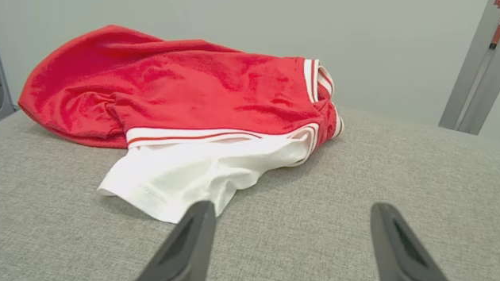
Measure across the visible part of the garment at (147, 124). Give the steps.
Physical size ≈ 24.7 cm
Opposite edges: (19, 103), (311, 152)
Size in the image = √((311 - 19)² + (152 - 103)²) = 296 px
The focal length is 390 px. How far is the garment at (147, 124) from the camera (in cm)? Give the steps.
Depth = focal length × physical size / size in the image = 390 × 24.7 / 296 = 32.5 cm
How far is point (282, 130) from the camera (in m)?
0.317
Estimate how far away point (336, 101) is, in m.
0.761
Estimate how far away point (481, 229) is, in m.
0.283
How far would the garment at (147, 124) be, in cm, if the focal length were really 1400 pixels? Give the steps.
Depth = focal length × physical size / size in the image = 1400 × 24.7 / 296 = 116.8 cm
